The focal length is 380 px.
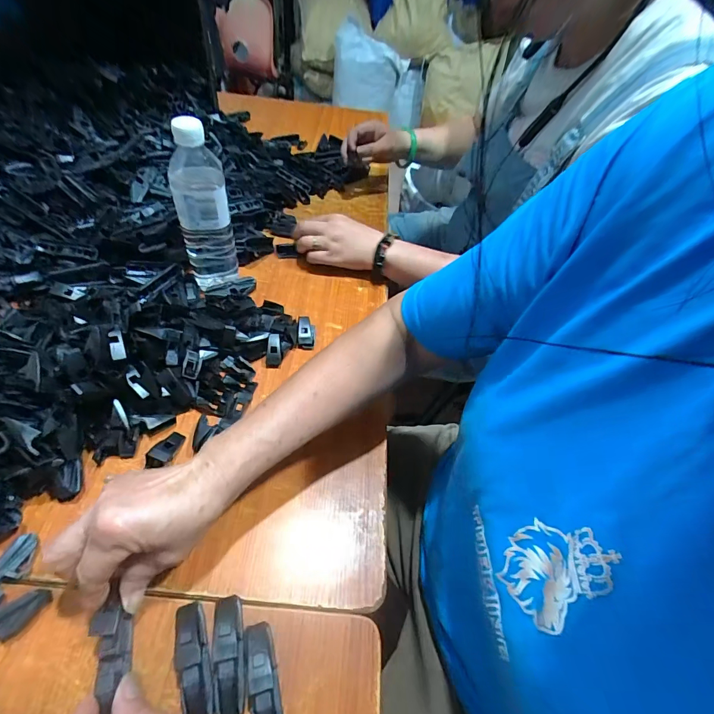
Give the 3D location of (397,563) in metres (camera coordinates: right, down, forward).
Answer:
(0.050, 0.255, 0.470)

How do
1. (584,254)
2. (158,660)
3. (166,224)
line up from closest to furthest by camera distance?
1. (584,254)
2. (158,660)
3. (166,224)

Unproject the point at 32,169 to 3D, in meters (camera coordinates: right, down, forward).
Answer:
(-0.506, -0.291, 0.596)

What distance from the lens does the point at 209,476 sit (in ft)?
0.961

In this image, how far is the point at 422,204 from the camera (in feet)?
3.381

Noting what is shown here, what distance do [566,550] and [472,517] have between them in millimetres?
79

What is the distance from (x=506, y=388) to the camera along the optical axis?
278 millimetres

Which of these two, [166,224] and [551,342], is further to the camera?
[166,224]

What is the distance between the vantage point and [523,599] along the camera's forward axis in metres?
0.234

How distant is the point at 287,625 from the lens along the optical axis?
30.5 centimetres

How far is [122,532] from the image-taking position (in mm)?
256

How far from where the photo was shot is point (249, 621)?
0.302m

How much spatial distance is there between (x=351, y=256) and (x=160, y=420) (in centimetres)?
35.4

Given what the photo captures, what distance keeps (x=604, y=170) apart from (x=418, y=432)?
39.6 cm

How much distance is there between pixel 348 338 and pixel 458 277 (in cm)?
11.3

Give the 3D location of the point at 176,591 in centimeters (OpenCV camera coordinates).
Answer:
(-15.0, 19.5, 31.3)

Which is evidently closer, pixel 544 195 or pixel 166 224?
pixel 544 195

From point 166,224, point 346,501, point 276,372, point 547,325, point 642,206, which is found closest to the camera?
point 642,206

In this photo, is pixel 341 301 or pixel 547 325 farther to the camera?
pixel 341 301

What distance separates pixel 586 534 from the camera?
0.207 m

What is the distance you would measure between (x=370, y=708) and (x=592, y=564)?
0.206m

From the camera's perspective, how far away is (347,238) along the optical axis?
59.0 centimetres

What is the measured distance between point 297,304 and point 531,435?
395mm
